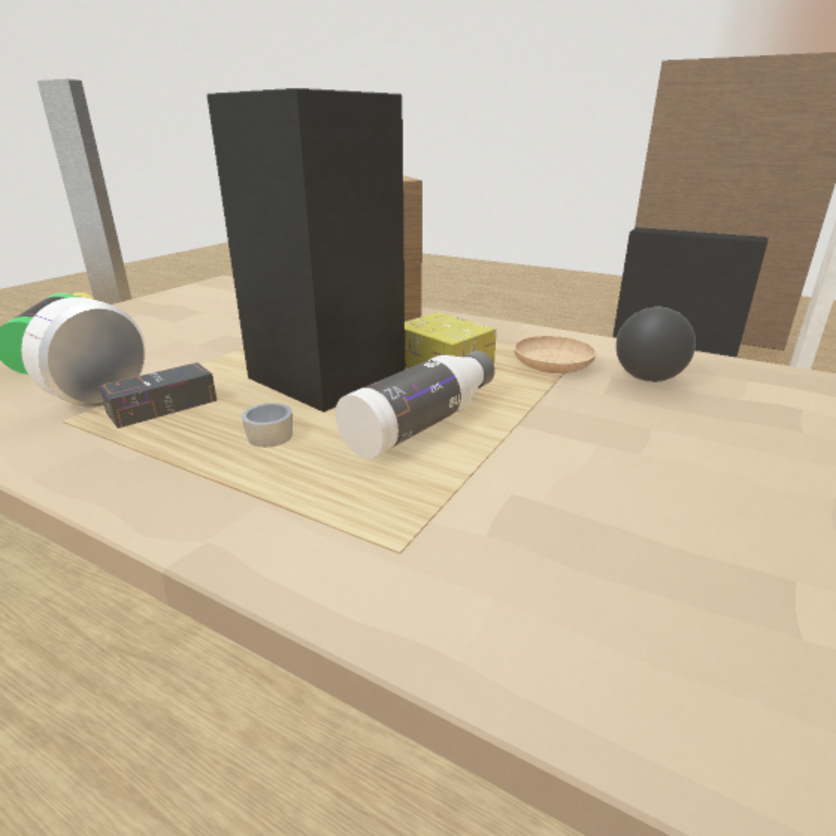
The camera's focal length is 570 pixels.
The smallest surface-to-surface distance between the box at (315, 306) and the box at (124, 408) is 4 centimetres.
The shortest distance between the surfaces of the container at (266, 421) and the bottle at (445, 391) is 4 centimetres.
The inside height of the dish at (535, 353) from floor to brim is 1 centimetre.
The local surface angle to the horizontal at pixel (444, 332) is 1 deg.
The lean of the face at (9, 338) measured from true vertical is 0 deg.
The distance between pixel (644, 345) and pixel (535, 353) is 12 centimetres.
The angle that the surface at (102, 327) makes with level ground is 90 deg.
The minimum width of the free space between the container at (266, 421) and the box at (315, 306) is 3 centimetres.
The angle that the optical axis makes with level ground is 27 deg.
